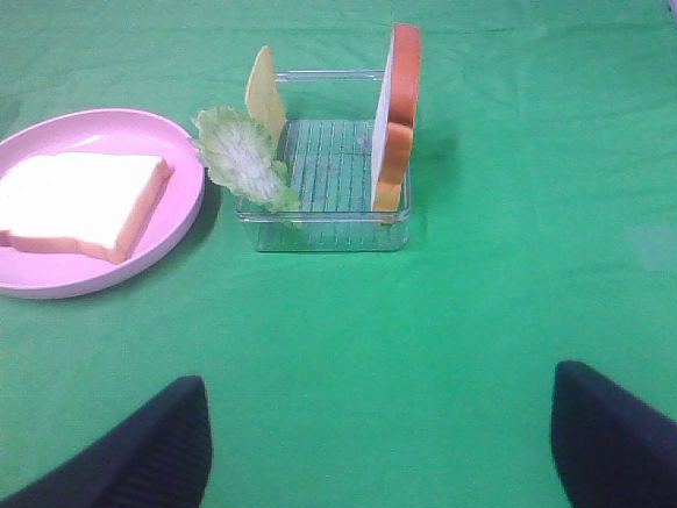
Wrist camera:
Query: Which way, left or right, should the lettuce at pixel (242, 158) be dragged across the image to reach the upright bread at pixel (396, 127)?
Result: right
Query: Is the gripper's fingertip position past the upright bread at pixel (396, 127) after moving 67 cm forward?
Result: yep
